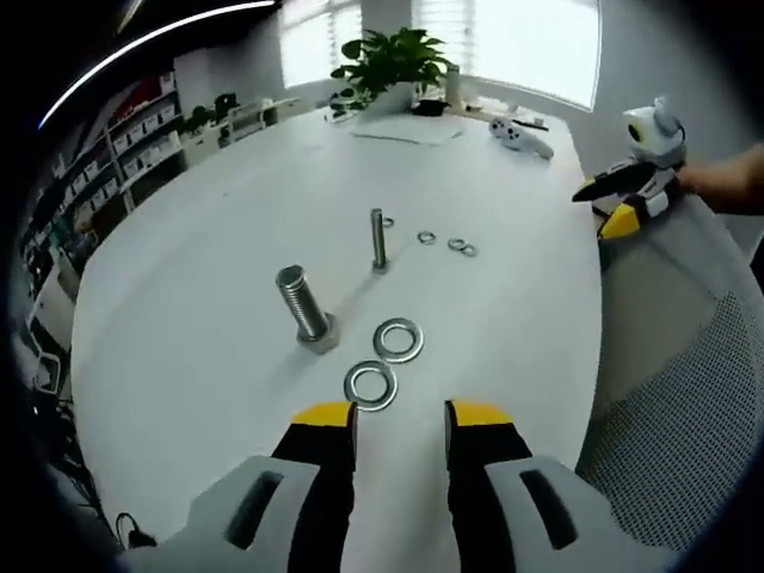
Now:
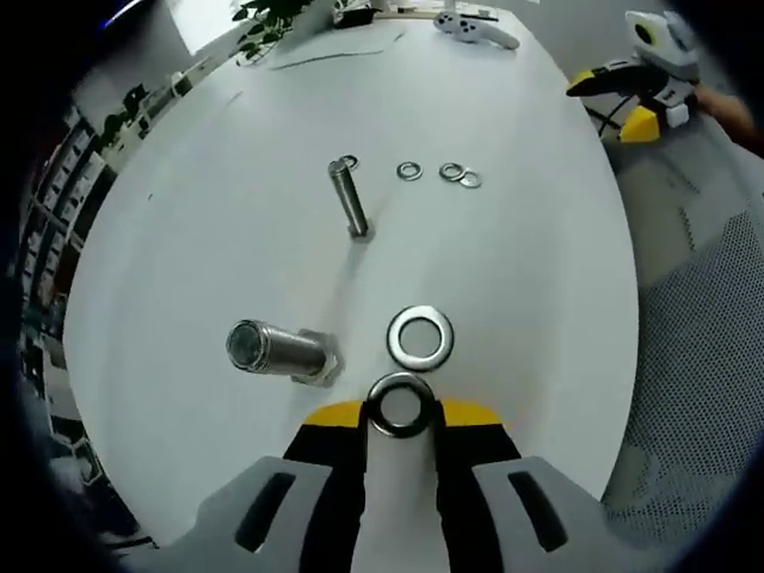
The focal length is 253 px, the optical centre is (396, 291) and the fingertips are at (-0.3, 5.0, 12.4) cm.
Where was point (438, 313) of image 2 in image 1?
[417, 327]
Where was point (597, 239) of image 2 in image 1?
[568, 309]
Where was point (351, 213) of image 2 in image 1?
[377, 248]
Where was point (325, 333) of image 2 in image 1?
[334, 315]
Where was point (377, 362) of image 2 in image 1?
[362, 348]
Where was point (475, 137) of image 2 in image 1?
[486, 223]
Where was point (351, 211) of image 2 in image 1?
[377, 247]
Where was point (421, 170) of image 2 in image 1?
[436, 238]
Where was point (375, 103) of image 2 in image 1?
[419, 184]
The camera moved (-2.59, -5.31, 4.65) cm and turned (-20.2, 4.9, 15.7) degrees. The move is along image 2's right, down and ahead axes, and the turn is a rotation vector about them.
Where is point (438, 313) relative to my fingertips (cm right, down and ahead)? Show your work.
Same point in image 1: (417, 327)
Lens distortion: small
Corrected for the turn = (417, 327) rotated by (20.2, -4.9, -15.7) degrees = (392, 234)
Shift in y = 234 - 313 = -79 px
Pixels from centre = 234 - 291 = -57 px
Depth = (focal length · move down - pixels from centre · move ahead) / shift = (253 · (-5.31) - (-57) · 4.65) / (-79) = (-1343.43 - (-265.05)) / (-79) = -1078.38 / (-79) = 13.7 cm
Right of the camera = (x - centre x) · depth / focal length = (438 - 396) · 13.7 / 253 = 2.3 cm
Down from the camera = (y - centre y) · depth / focal length = (313 - 291) · 13.7 / 253 = 1.2 cm
From the fingertips = (right, down, depth) - fingertips = (2.3, 1.2, 13.7) - (-0.3, 5.0, 12.4) = (2.6, -3.8, 1.3) cm
Between the fingers? no
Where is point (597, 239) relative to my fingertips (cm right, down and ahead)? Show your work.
Same point in image 1: (568, 309)
Lens distortion: too large to triangulate
Depth ≈ 14.6 cm
Right of the camera ≈ 15.4 cm
Down from the camera ≈ -4.0 cm
From the fingertips = (right, down, depth) - fingertips = (15.4, -4.0, 14.6) - (-0.3, 5.0, 12.4) = (15.7, -9.0, 2.2) cm
Between the fingers? no
